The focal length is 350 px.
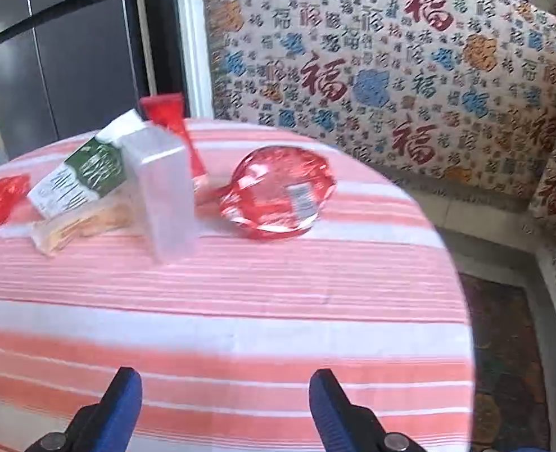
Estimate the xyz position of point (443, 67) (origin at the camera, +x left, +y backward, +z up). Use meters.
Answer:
(-0.421, -0.730, 0.404)

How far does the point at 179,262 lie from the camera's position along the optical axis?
263mm

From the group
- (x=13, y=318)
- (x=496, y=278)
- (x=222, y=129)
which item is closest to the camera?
(x=13, y=318)

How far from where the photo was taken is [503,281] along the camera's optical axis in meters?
0.951

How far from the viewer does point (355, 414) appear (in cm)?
8.5

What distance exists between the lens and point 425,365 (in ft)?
0.634

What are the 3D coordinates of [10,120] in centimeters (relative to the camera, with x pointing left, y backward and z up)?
(120.1, -120.4, 55.9)

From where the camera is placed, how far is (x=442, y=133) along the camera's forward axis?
828 millimetres

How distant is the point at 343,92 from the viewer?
33.59 inches

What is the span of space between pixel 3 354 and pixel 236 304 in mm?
184

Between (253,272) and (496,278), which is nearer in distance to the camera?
(253,272)

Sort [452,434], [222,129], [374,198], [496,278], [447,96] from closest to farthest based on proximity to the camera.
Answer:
[452,434]
[374,198]
[222,129]
[447,96]
[496,278]

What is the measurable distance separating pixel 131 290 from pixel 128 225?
0.074 m

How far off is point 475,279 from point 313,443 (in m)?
1.008

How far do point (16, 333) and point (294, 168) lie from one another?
26.6cm

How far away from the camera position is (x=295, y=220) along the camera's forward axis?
0.922ft

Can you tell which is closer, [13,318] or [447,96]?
[13,318]

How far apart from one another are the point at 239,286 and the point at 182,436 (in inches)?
4.53

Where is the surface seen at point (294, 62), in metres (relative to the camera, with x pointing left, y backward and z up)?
(-0.056, -0.841, 0.433)

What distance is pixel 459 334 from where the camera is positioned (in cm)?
21.2

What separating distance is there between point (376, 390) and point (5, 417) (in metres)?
0.234

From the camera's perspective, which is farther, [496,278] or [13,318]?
[496,278]

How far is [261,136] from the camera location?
1.518ft
